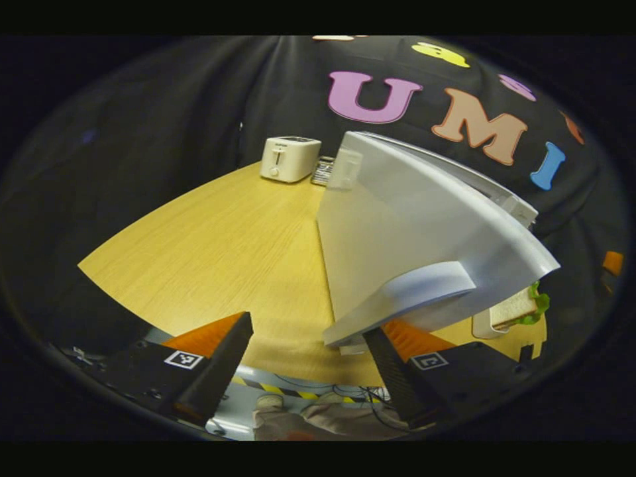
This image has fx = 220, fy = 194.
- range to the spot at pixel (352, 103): 59.7 centimeters
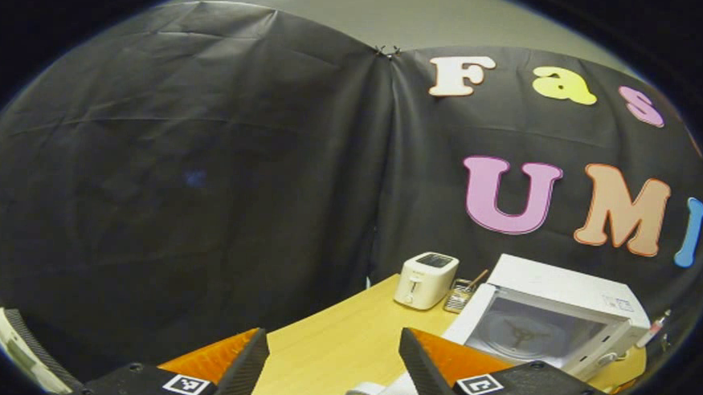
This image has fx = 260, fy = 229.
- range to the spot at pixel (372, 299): 76.4 centimeters
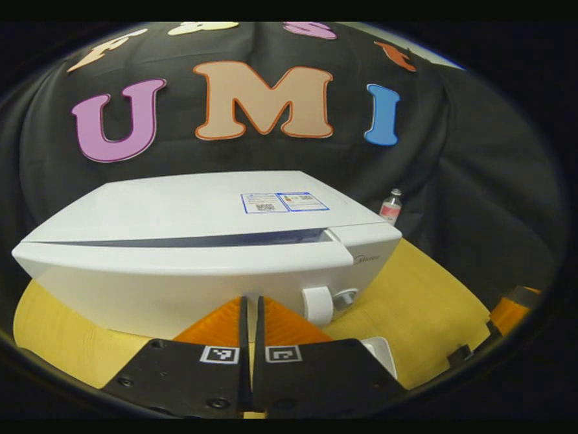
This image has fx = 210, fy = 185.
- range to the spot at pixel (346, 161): 58.7 centimeters
